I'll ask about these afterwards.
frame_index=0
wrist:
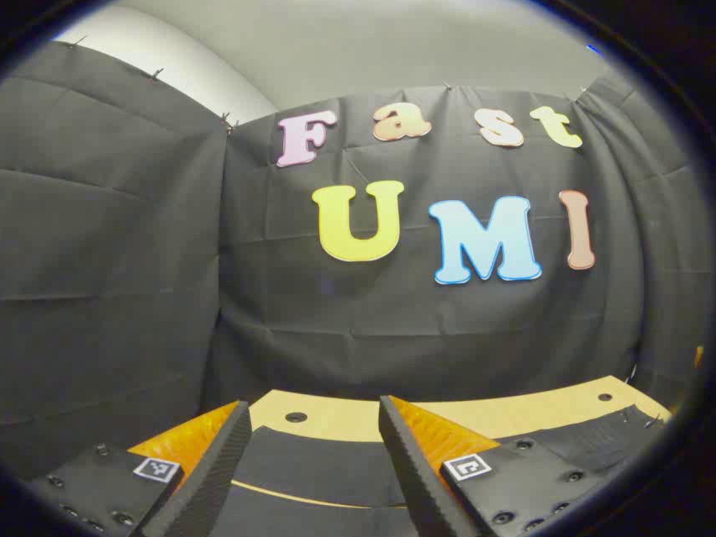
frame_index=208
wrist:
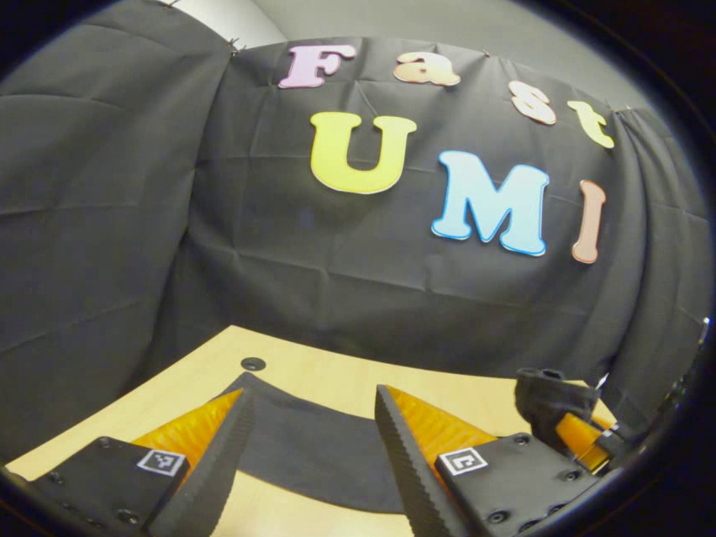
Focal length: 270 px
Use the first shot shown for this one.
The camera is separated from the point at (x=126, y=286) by 46.0 centimetres.
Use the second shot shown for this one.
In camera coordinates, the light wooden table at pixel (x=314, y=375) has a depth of 59.6 centimetres.
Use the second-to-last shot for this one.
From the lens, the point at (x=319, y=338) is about 59.9 centimetres away.
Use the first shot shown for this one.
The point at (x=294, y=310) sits 61.8 centimetres from the camera.
